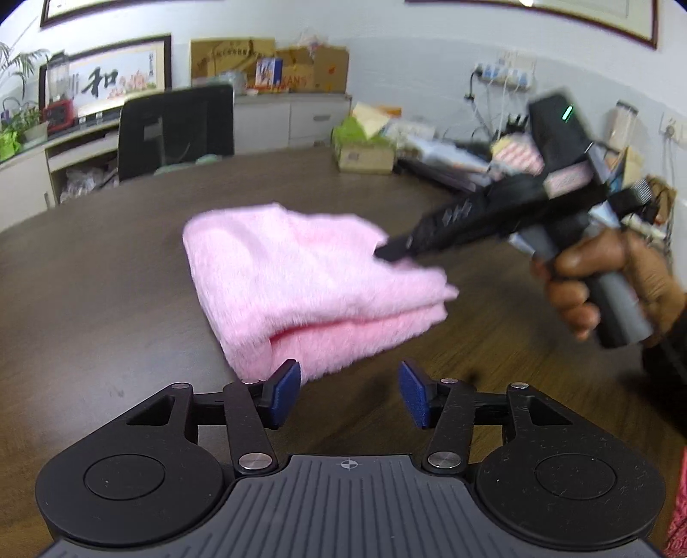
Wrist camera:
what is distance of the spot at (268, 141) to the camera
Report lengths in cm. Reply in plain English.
As far as I can tell, the spot at (268, 141) is 148.0 cm from the camera.

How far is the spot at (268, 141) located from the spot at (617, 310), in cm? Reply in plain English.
The 3D distance between the spot at (268, 141) and the spot at (617, 310) comes to 165.1 cm.

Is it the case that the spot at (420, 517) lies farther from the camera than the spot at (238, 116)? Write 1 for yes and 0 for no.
0

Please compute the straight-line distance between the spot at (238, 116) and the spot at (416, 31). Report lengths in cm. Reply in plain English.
The segment joining the spot at (238, 116) and the spot at (416, 31) has a length of 95.3 cm.

